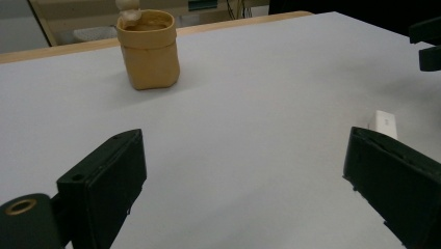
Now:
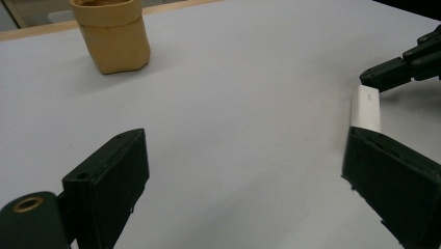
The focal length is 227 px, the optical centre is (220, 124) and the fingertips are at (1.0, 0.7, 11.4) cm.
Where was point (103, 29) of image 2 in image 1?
[142, 51]
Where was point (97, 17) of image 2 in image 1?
[138, 40]
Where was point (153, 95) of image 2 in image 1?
[182, 111]
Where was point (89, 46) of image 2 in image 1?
[128, 64]
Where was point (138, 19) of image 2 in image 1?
[173, 42]
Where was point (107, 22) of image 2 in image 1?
[147, 44]
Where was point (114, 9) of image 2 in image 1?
[154, 34]
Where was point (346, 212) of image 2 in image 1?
[355, 219]
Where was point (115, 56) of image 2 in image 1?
[150, 74]
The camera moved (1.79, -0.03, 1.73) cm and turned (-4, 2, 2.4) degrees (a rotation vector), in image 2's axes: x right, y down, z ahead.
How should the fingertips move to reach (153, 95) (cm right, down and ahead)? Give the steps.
Match in image 1: (182, 111)
Lens distortion: small
With the camera's turn undone = (182, 111) rotated by (4, -2, -2.4) degrees = (173, 97)
Parallax in x = 173 − 153 = 20 px
Pixels from centre = 173 − 220 = -47 px
Depth = (focal length × move right − pixels from centre × move ahead) / parallax = (227 × 1.79 − (-47) × 1.73) / 20 = (406.33 − (-81.31)) / 20 = 487.64 / 20 = 24.4 cm
Right of the camera = (x − centre x) × depth / focal length = (153 − 220) × 24.4 / 227 = -7.2 cm
Down from the camera = (y − centre y) × depth / focal length = (95 − 124) × 24.4 / 227 = -3.1 cm
Offset = (right, down, depth) − fingertips = (-7.2, -3.1, 24.4) − (1.0, 0.7, 11.4) = (-8.2, -3.8, 13.0) cm
Between the fingers? no
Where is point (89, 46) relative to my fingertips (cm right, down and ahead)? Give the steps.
Match in image 1: (128, 64)
Lens distortion: small
With the camera's turn undone = (128, 64) rotated by (4, -2, -2.4) degrees = (114, 50)
Parallax in x = 114 − 89 = 25 px
Pixels from centre = 114 − 220 = -106 px
Depth = (focal length × move right − pixels from centre × move ahead) / parallax = (227 × 1.79 − (-106) × 1.73) / 25 = (406.33 − (-183.38)) / 25 = 589.71 / 25 = 23.6 cm
Right of the camera ≈ -13.8 cm
Down from the camera ≈ -8.3 cm
Offset = (right, down, depth) − fingertips = (-13.8, -8.3, 23.6) − (1.0, 0.7, 11.4) = (-14.8, -9.0, 12.2) cm
Between the fingers? no
